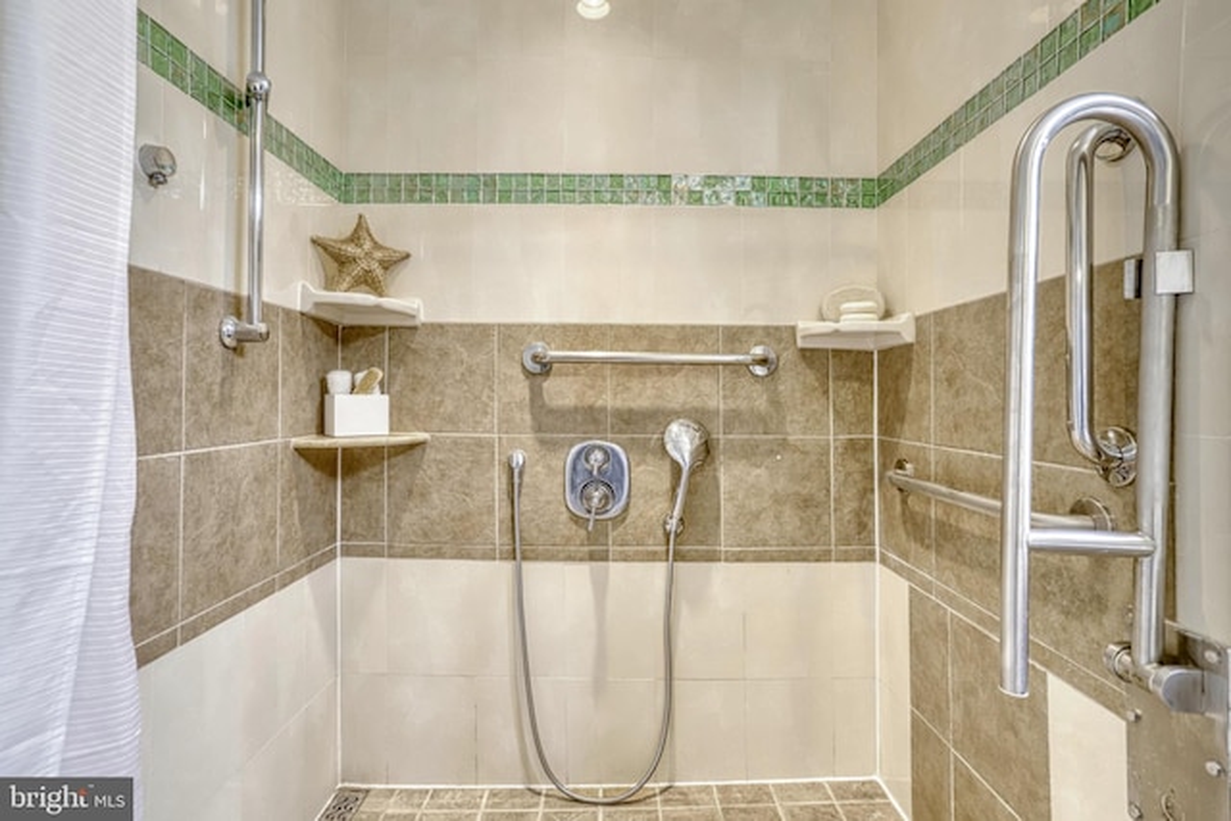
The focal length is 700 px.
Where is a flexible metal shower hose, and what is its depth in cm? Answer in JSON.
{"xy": [529, 681], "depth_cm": 181.8}
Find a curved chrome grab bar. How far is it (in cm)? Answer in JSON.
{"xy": [1151, 377], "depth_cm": 100.2}
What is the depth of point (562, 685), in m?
1.843
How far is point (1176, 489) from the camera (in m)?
1.008
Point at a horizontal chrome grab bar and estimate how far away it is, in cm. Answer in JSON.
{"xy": [549, 358], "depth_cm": 177.9}
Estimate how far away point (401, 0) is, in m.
1.865
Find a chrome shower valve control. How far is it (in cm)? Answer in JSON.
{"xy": [597, 481], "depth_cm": 183.0}
